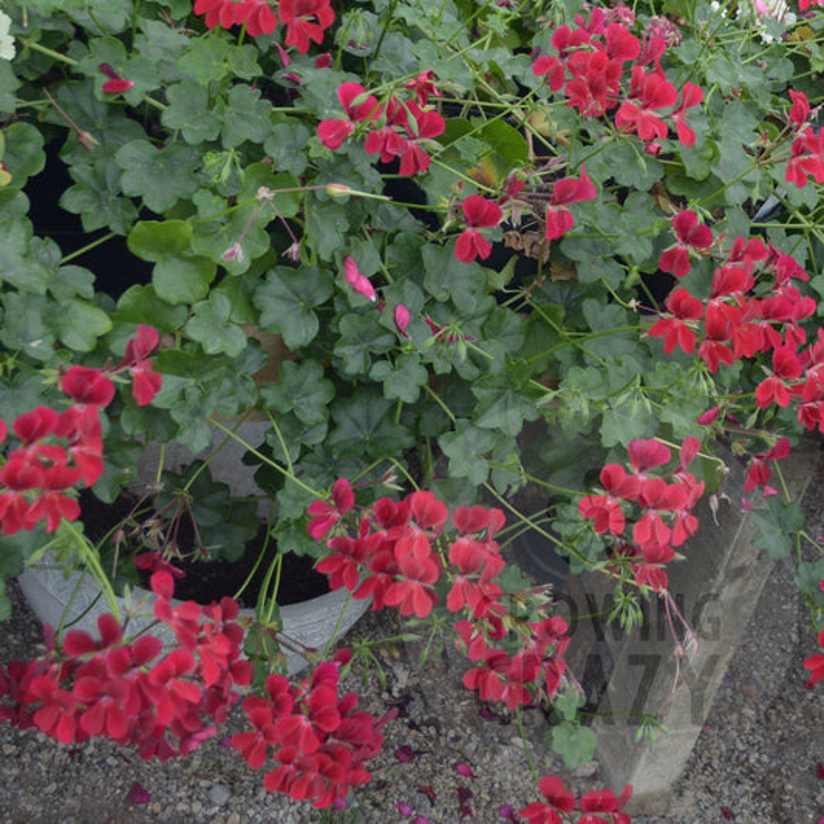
which is nearer, the concrete block or the red flower at <646, 104>
1) the red flower
2) the concrete block
1
Estimate the distance from the camera to the green leaf at <367, 427>.
1) 119.7 cm
2) 211.1 cm
1
Estimate how far from the lens the grey plant pot is.
1) 86.2 cm
2) 135.7 cm
3) 336.3 cm
4) 213.6 cm
2
Compute the depth of the spot at pixel <130, 371> in camera coordinates.
1) 161.7 cm
2) 98.3 cm
2
